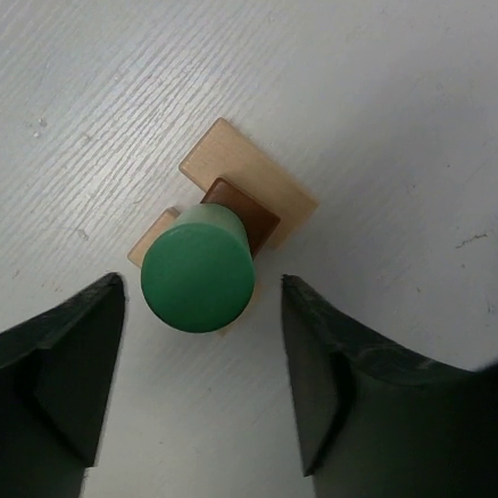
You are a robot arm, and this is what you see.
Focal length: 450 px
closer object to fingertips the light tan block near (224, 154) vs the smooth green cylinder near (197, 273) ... The smooth green cylinder.
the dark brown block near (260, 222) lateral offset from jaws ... 0.02m right.
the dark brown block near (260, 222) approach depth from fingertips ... 0.03m.
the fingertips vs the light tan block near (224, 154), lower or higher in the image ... Lower.
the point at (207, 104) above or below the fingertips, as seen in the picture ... Above.
